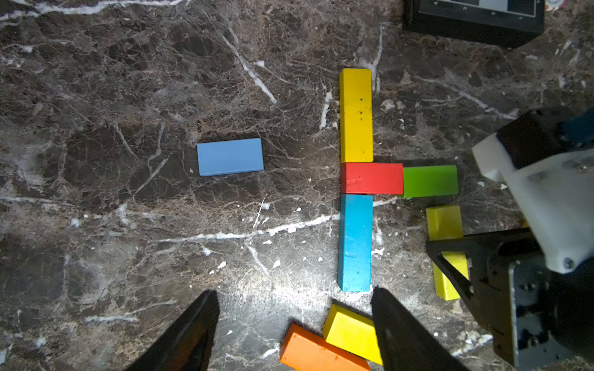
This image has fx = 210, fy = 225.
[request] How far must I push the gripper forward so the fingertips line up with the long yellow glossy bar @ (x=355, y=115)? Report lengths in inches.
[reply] 6.0 inches
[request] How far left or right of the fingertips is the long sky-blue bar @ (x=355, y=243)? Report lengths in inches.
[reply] 2.5 inches to the right
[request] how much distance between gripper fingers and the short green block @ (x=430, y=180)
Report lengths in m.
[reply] 0.192 metres
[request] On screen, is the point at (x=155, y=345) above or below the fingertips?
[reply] below
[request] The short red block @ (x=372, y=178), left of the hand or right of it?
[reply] right
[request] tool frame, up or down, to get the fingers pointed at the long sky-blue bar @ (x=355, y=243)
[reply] down
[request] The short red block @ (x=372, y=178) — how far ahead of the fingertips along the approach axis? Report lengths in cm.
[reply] 12.5 centimetres
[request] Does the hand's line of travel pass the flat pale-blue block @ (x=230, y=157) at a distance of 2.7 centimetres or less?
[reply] no
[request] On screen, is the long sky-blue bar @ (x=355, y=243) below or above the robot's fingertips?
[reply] above
